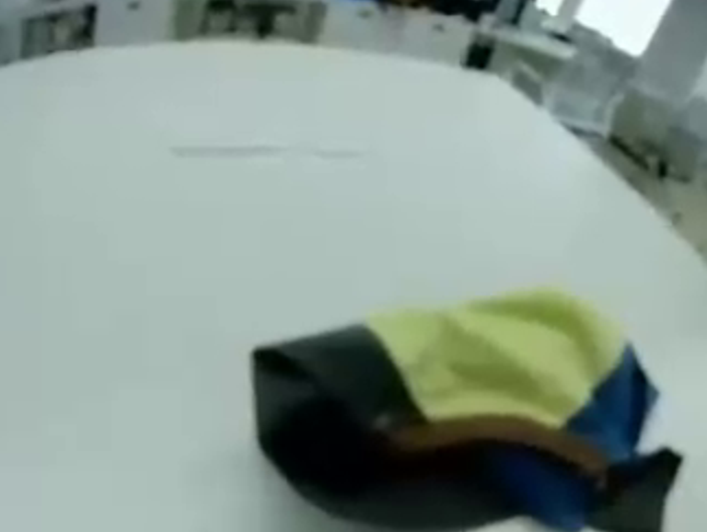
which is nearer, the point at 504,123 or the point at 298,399 The point at 298,399.
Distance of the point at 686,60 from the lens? 3041 mm.
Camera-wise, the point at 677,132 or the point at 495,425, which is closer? The point at 495,425.
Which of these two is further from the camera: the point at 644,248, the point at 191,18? The point at 191,18.
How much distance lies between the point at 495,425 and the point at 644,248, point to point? 453 mm.
